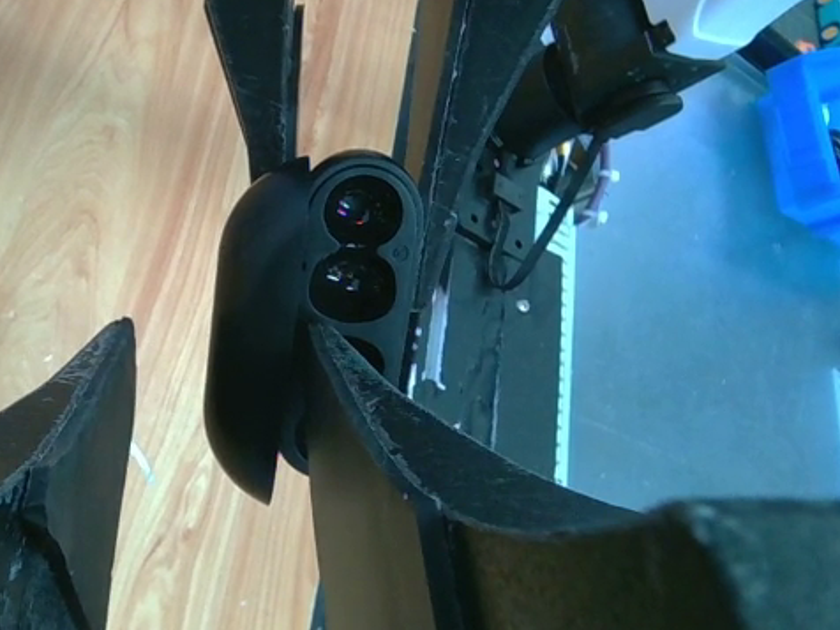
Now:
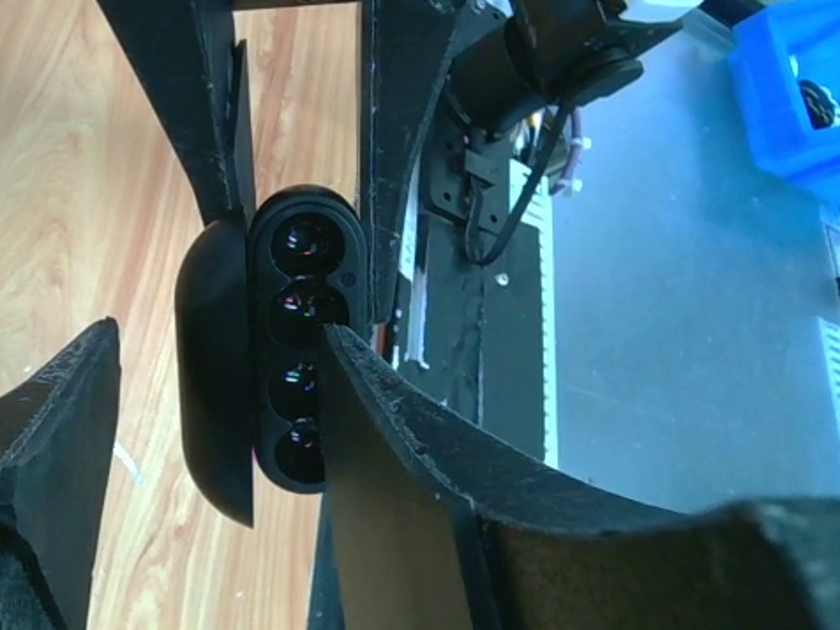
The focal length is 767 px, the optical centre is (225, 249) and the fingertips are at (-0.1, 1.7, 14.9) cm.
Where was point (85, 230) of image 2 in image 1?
[115, 224]
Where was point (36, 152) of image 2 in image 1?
[71, 142]
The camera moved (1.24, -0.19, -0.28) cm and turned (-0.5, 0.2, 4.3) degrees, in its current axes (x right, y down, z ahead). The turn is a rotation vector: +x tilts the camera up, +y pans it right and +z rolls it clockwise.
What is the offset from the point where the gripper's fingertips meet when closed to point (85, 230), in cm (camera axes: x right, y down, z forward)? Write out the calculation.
Match in image 1: (115, 224)
Lens distortion: small
Corrected for the turn = (115, 224) rotated by (0.5, -0.2, -4.3) degrees = (110, 226)
Parallax in x = 110 - 85 = 25 px
Pixels from centre = 110 - 225 = -115 px
Depth = (focal length × move right - pixels from centre × move ahead) / parallax = (767 × 1.24 - (-115) × (-0.28)) / 25 = (951.08 - 32.2) / 25 = 918.88 / 25 = 36.8 cm
Right of the camera = (x - centre x) × depth / focal length = (85 - 225) × 36.8 / 767 = -6.7 cm
Down from the camera = (y - centre y) × depth / focal length = (230 - 249) × 36.8 / 767 = -0.9 cm
Offset = (right, down, depth) - fingertips = (-6.7, -0.9, 36.8) - (-0.1, 1.7, 14.9) = (-6.6, -2.6, 21.9) cm
Between the fingers? no
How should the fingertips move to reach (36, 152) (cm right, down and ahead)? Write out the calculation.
Match in image 1: (71, 142)
Lens distortion: small
Corrected for the turn = (71, 142) rotated by (0.5, -0.2, -4.3) degrees = (60, 147)
Parallax in x = 60 - 36 = 24 px
Pixels from centre = 60 - 225 = -165 px
Depth = (focal length × move right - pixels from centre × move ahead) / parallax = (767 × 1.24 - (-165) × (-0.28)) / 24 = (951.08 - 46.2) / 24 = 904.88 / 24 = 37.7 cm
Right of the camera = (x - centre x) × depth / focal length = (36 - 225) × 37.7 / 767 = -9.3 cm
Down from the camera = (y - centre y) × depth / focal length = (152 - 249) × 37.7 / 767 = -4.8 cm
Offset = (right, down, depth) - fingertips = (-9.3, -4.8, 37.7) - (-0.1, 1.7, 14.9) = (-9.2, -6.5, 22.8) cm
Between the fingers? no
